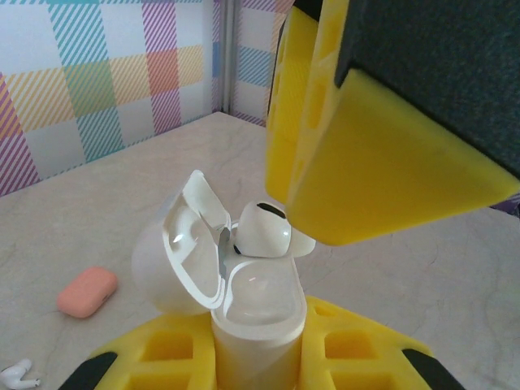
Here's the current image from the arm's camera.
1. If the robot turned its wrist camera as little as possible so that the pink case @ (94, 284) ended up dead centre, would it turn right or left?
Left.
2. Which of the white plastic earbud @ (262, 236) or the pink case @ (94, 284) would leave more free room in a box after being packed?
The white plastic earbud.
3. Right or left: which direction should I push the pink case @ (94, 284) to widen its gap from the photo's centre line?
Left.
